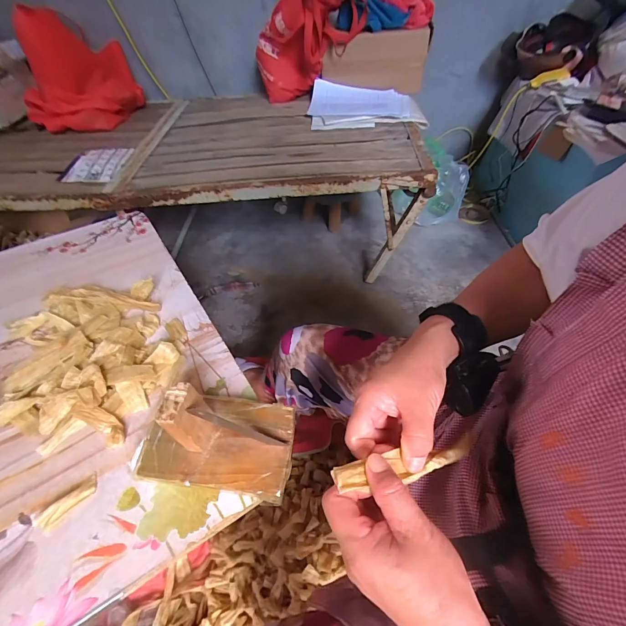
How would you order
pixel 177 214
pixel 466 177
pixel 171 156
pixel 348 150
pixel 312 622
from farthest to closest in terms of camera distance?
pixel 177 214
pixel 466 177
pixel 171 156
pixel 348 150
pixel 312 622

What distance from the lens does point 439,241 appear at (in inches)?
46.25

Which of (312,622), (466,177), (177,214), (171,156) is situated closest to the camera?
(312,622)

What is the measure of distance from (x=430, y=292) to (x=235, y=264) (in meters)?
0.675

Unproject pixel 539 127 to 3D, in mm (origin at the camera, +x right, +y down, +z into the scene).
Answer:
(656, -538, 987)

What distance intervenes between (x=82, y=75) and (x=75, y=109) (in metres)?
0.107

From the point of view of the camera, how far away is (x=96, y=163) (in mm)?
1041

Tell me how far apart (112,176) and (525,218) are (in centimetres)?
126.2

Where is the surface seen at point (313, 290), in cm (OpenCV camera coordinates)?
(0.2, -7.2, 110.3)

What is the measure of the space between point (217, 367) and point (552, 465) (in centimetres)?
33.9

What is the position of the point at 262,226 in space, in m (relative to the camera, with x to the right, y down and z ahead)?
(-0.198, -0.336, 1.324)

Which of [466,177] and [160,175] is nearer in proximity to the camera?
[160,175]

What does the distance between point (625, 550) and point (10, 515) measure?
0.469 m

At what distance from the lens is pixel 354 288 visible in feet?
3.592

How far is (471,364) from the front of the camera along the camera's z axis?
1.070ft

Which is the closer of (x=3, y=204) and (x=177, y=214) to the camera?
(x=3, y=204)

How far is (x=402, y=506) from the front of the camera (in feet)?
0.734

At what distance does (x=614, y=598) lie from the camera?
0.185 metres

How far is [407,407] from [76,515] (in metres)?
0.314

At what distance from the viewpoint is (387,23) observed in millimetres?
837

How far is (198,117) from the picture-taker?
3.718ft

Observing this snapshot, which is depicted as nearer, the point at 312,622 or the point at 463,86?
the point at 312,622

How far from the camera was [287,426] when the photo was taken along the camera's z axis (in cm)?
34.7
